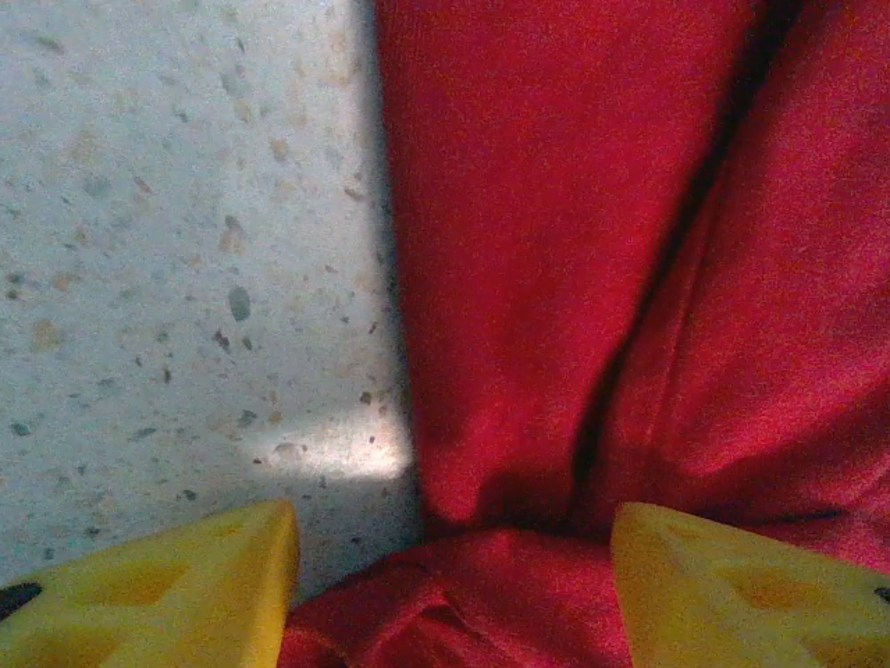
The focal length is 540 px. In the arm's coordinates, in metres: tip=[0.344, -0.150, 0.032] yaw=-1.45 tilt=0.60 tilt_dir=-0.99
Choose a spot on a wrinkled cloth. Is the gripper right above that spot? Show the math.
Wrinkled cloth: at (641, 188)
Going straight down, the gripper lands at: (399, 482)
Error right in the image ≈ 0.055 m
Error up in the image ≈ 0.059 m
Image right, in the arm's axes = (cos(yaw), sin(yaw)) = (cos(-1.45), sin(-1.45)) = (0.121, -0.993)
Image up, in the arm's axes = (-sin(yaw), cos(yaw)) = (0.993, 0.121)
Move = error right × image right + error up × image up = 0.055 × (0.121, -0.993) + 0.059 × (0.993, 0.121) = (0.065, -0.047) m
New position = tip + move = (0.344, -0.150) + (0.065, -0.047) = (0.409, -0.197) m
Length of the move = √(0.065² + (-0.047)²) = 0.080 m
Lined up (within 0.02 m)? 0.080 ≥ 0.02, so no
